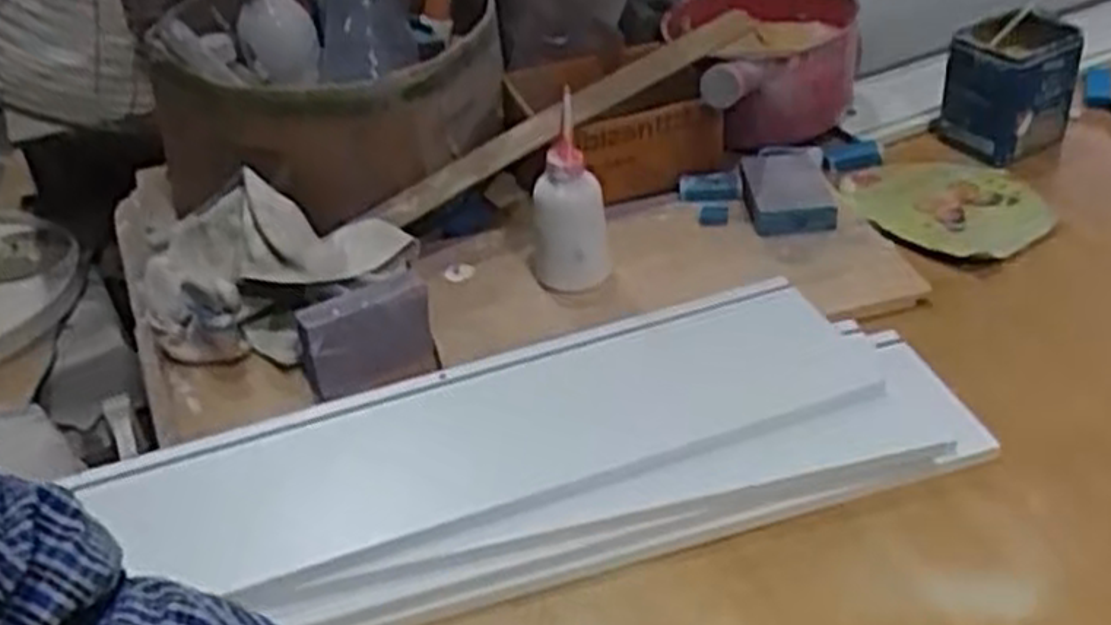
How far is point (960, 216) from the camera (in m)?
1.016
